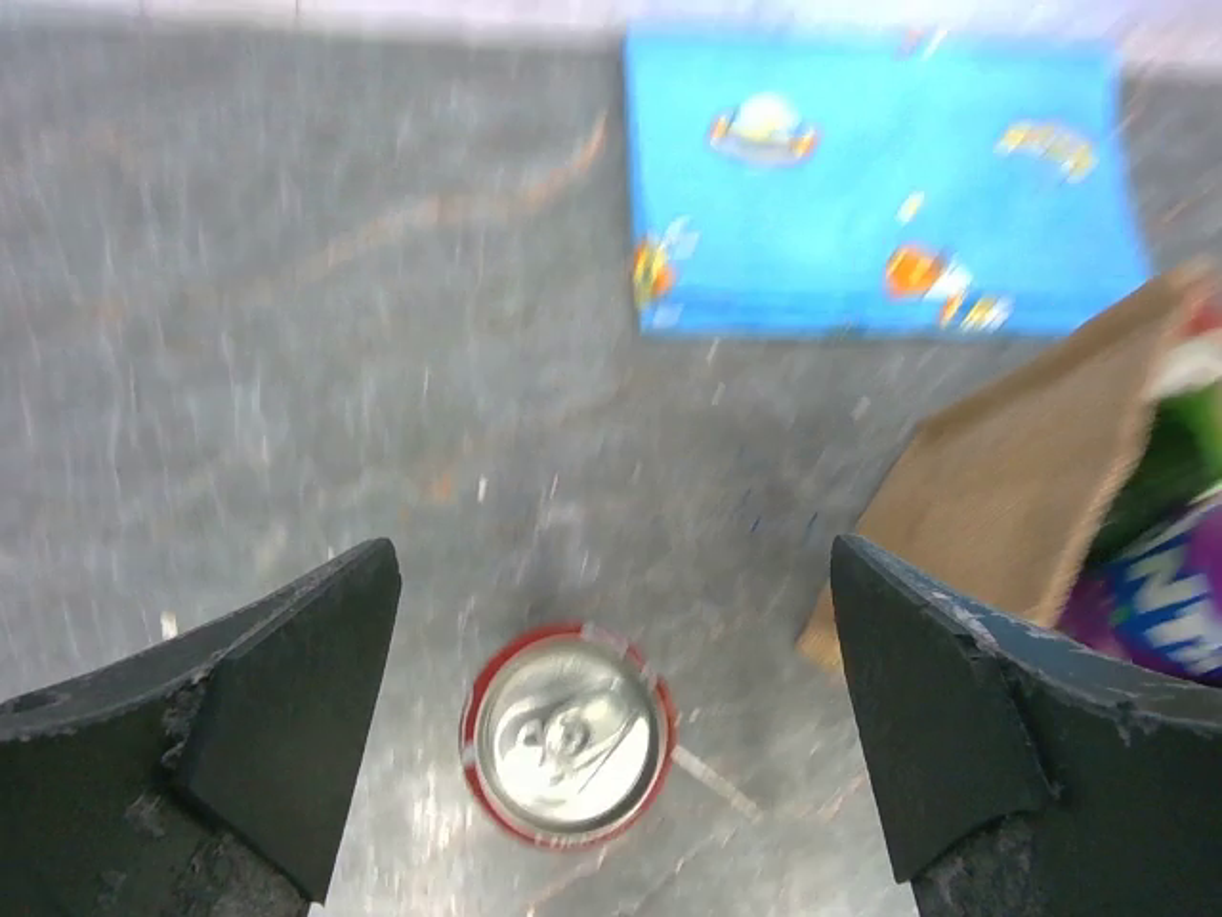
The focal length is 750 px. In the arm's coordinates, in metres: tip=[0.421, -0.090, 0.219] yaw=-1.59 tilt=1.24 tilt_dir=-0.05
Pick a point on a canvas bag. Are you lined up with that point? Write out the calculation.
Canvas bag: at (1003, 486)
Where the gripper would land, going straight down: (579, 653)
Offset right in the image ~ 0.143 m
Offset up in the image ~ 0.045 m
Image right, in the arm's axes = (cos(yaw), sin(yaw)) = (cos(-1.59), sin(-1.59)) = (-0.019, -1.000)
Image up, in the arm's axes = (-sin(yaw), cos(yaw)) = (1.000, -0.019)
Move = offset right * image right + offset up * image up = 0.143 * (-0.019, -1.000) + 0.045 * (1.000, -0.019) = (0.042, -0.144) m
Target = tip + move = (0.421, -0.090) + (0.042, -0.144) = (0.463, -0.234) m
Distance to move = sqrt(0.042**2 + (-0.144)**2) = 0.150 m
Lined up (within 0.02 m)? 0.150 >= 0.02, so no
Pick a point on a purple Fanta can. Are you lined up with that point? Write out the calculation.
Purple Fanta can: at (1142, 610)
Where the gripper would land, going straight down: (579, 653)
Offset right in the image ~ 0.210 m
Offset up in the image ~ 0.006 m
Image right, in the arm's axes = (cos(yaw), sin(yaw)) = (cos(-1.59), sin(-1.59)) = (-0.019, -1.000)
Image up, in the arm's axes = (-sin(yaw), cos(yaw)) = (1.000, -0.019)
Move = offset right * image right + offset up * image up = 0.210 * (-0.019, -1.000) + 0.006 * (1.000, -0.019) = (0.002, -0.210) m
Target = tip + move = (0.421, -0.090) + (0.002, -0.210) = (0.423, -0.300) m
Distance to move = sqrt(0.002**2 + (-0.210)**2) = 0.210 m
Lined up (within 0.02 m)? 0.210 >= 0.02, so no
